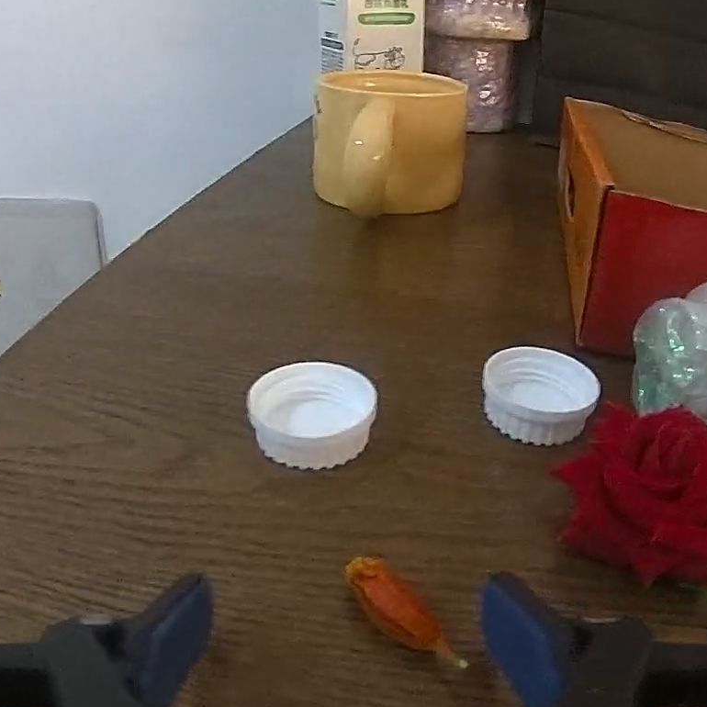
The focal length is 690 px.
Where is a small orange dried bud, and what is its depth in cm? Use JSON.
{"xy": [398, 612], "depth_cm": 16.5}
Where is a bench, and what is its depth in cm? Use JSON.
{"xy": [131, 394], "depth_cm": 25.3}
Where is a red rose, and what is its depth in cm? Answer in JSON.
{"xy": [656, 488], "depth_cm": 17.3}
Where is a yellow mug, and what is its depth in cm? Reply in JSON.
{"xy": [389, 140], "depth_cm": 34.6}
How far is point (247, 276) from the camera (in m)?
0.335
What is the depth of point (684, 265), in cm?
24.6
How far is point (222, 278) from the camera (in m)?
0.334
